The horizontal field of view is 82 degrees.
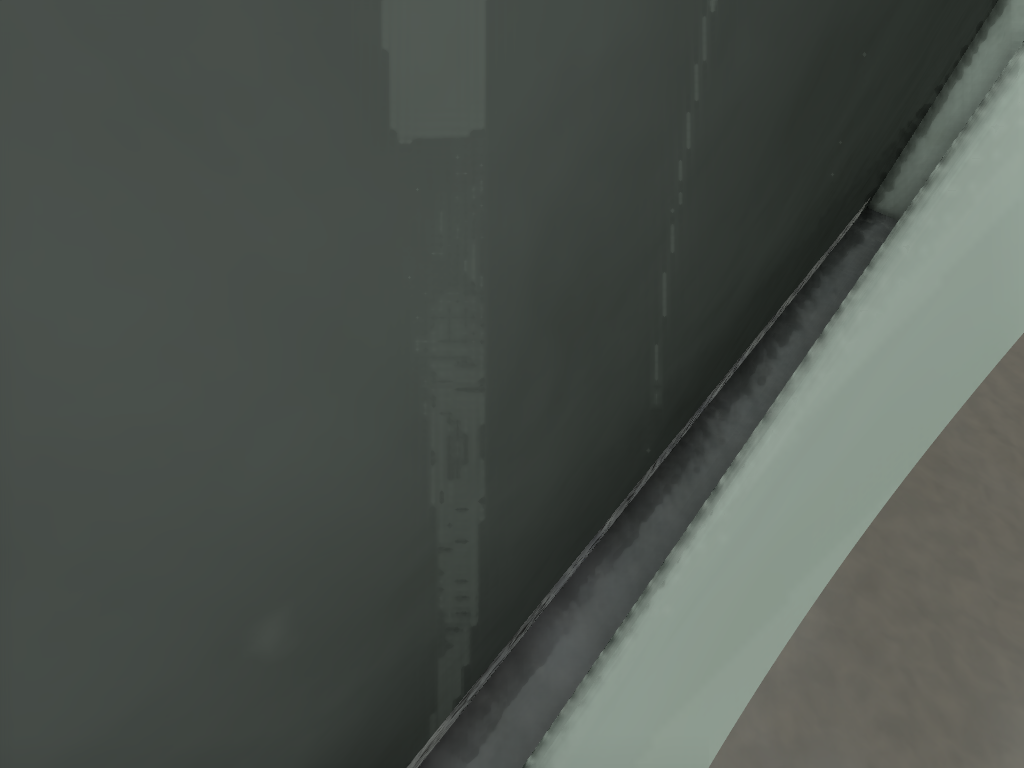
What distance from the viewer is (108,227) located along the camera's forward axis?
9.3cm

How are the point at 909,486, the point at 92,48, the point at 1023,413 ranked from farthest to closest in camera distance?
the point at 1023,413, the point at 909,486, the point at 92,48

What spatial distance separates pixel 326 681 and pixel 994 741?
3.314 feet

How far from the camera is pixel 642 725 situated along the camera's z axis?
0.106 ft

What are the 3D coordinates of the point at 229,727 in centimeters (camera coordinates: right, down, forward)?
(-11.2, 13.6, 23.1)

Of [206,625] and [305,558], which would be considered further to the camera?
[305,558]

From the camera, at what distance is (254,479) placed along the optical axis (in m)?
0.16

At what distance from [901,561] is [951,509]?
0.19 m

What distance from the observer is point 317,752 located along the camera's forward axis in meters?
0.35

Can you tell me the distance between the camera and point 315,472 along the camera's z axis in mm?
180

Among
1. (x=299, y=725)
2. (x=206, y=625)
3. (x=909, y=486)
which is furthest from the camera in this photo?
(x=909, y=486)

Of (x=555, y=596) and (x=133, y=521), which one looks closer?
(x=133, y=521)

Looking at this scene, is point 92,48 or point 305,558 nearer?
point 92,48

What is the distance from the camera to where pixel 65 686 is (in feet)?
0.47

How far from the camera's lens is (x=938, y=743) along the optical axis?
81.8 centimetres

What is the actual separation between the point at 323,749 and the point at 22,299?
35.5 cm

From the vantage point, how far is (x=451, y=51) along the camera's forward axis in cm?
13.0

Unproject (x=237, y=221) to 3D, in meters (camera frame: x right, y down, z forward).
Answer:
(-0.052, -0.031, 0.111)

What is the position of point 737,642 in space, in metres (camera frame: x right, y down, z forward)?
(0.009, 0.010, 0.023)

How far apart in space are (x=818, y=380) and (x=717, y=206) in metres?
0.33

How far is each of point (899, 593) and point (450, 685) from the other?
2.618 feet

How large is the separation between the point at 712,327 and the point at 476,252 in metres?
0.54

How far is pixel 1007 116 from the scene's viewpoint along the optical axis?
8.0 cm
